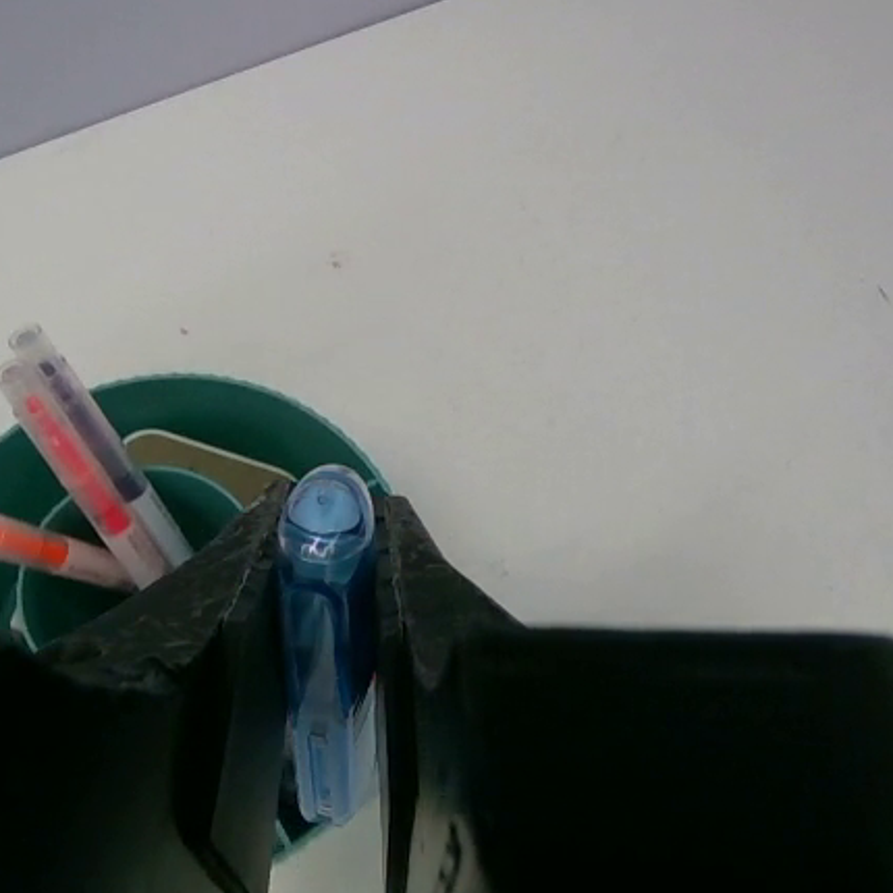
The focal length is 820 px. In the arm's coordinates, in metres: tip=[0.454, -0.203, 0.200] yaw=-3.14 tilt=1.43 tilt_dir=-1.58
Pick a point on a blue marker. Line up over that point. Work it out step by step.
Blue marker: at (329, 553)
Spot straight below the gripper: (326, 716)
Gap right in the image ~ 0.000 m
Gap up in the image ~ -0.020 m (measured parallel to the ground, though from here the point appears above the landing spot)
Image right, in the arm's axes = (cos(yaw), sin(yaw)) = (cos(-3.14), sin(-3.14)) = (-1.000, -0.002)
Image up, in the arm's axes = (-sin(yaw), cos(yaw)) = (0.002, -1.000)
Move = gap right * image right + gap up * image up = 0.000 * (-1.000, -0.002) + (-0.020) * (0.002, -1.000) = (0.000, 0.020) m
Goal = tip + move = (0.454, -0.203) + (0.000, 0.020) = (0.454, -0.183) m
Distance to move = sqrt(0.000**2 + 0.020**2) = 0.02000 m
Lined up before moving (within 0.02 m)? 0.02000 >= 0.02, so no
